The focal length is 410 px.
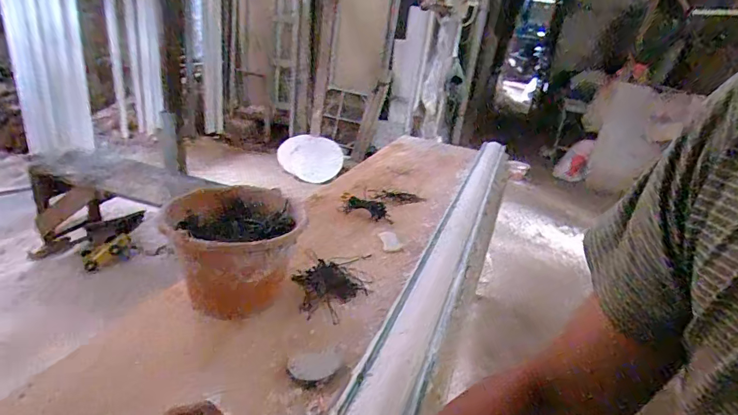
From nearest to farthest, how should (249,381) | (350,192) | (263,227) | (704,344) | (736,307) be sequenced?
(736,307), (704,344), (249,381), (263,227), (350,192)

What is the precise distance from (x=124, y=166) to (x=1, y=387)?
3.492 ft

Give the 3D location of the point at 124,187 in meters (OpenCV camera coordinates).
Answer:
(-1.191, -0.100, 2.001)

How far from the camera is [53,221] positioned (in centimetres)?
224.2

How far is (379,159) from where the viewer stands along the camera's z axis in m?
1.961

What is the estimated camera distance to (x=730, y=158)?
0.224m

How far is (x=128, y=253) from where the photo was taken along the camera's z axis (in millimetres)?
2283

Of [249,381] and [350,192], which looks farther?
[350,192]

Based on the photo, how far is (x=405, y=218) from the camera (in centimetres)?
136.6

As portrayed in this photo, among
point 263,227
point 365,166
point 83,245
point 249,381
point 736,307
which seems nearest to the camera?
point 736,307

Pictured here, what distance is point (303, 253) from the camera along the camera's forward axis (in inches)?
40.83

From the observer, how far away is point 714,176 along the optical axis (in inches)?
9.05

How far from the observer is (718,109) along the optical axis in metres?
0.238

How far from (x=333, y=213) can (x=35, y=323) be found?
1474 mm

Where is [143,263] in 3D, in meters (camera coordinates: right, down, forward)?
(-1.317, 0.325, 2.395)

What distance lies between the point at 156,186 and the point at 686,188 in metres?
2.202

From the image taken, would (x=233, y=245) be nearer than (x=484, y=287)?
Yes

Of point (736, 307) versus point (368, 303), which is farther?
point (368, 303)

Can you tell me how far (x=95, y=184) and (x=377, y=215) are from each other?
1412mm

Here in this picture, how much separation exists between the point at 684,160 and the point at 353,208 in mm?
1152

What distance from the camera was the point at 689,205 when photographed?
241 millimetres

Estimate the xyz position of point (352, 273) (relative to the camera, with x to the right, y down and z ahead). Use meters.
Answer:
(-0.041, 0.164, 1.022)

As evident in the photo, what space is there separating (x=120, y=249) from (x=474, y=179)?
6.312 ft
